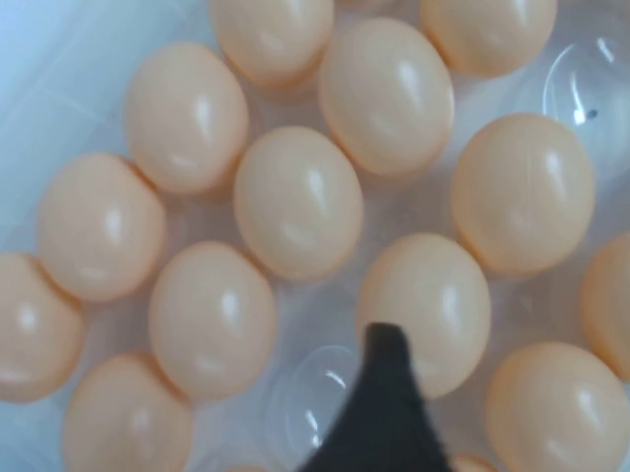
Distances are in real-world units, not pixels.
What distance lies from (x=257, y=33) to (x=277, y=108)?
0.137 feet

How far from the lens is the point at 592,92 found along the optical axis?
0.689 feet

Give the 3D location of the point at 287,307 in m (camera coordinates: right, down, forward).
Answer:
(-0.011, 0.025, 0.225)

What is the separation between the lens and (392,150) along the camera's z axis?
188 millimetres

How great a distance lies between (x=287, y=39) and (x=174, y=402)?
125 mm

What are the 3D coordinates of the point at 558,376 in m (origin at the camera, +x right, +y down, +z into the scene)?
(0.069, 0.039, 0.173)

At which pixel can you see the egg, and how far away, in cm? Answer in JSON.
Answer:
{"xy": [423, 306], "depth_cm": 17.5}

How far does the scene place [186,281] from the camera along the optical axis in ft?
0.621

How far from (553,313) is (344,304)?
0.073m

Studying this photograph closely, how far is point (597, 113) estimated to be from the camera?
0.210 metres

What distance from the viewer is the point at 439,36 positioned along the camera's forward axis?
0.637ft

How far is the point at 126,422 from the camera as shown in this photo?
195 mm

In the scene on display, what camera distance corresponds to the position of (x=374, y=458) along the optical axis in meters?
0.066

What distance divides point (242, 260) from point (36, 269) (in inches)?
3.01

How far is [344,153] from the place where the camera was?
0.646 ft
